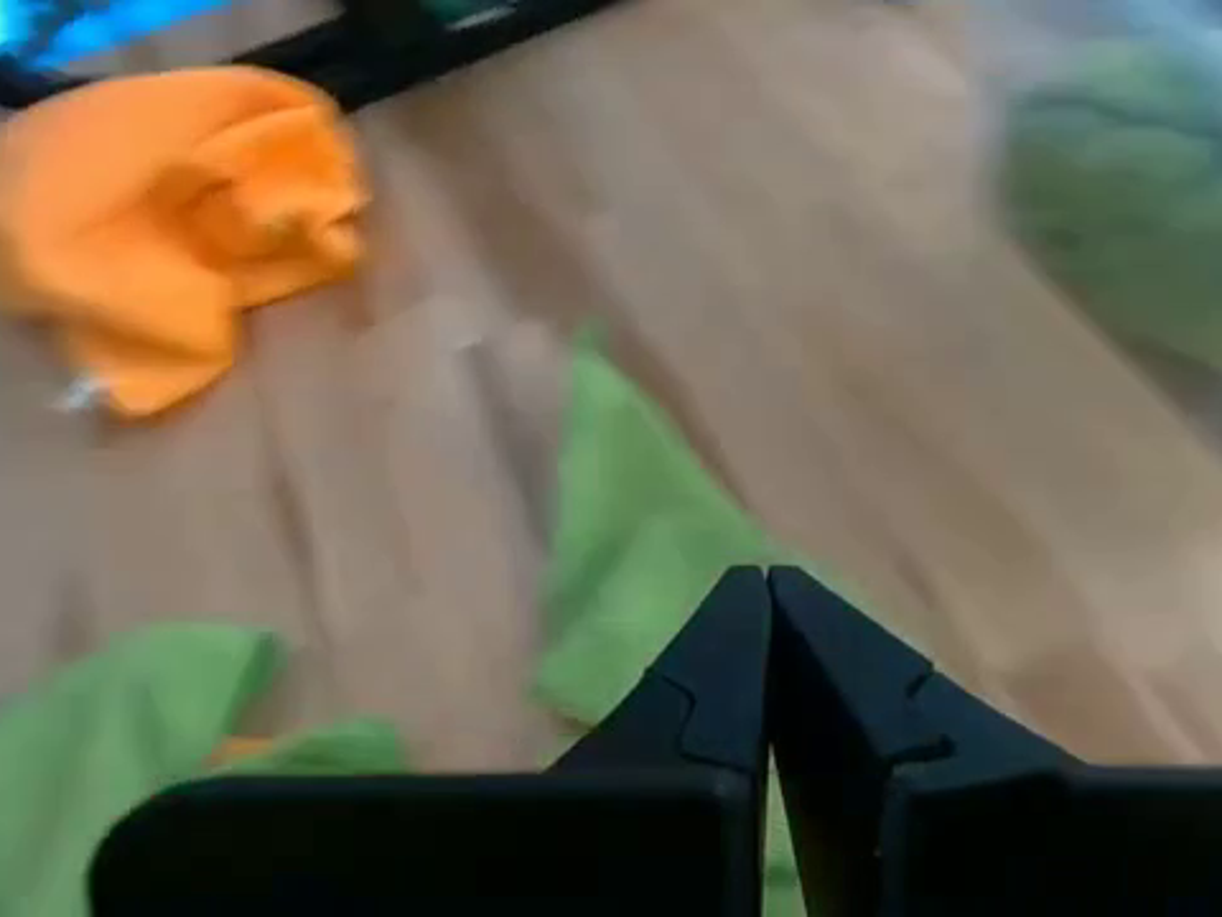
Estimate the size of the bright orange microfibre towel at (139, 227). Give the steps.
True size ≈ 18.3 cm
Opposite edges: (26, 318), (314, 87)
Size in pixels = √((314 − 26)² + (318 − 87)²) = 369 px
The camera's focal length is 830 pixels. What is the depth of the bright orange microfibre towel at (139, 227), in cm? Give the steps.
Depth = focal length × true size ÷ size in pixels = 830 × 18.3 ÷ 369 = 41.2 cm
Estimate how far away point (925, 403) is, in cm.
35.5
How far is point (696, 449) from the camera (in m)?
0.36
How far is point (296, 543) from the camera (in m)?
0.36
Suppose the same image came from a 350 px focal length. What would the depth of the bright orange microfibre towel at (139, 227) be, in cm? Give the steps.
Depth = focal length × true size ÷ size in pixels = 350 × 18.3 ÷ 369 = 17.4 cm
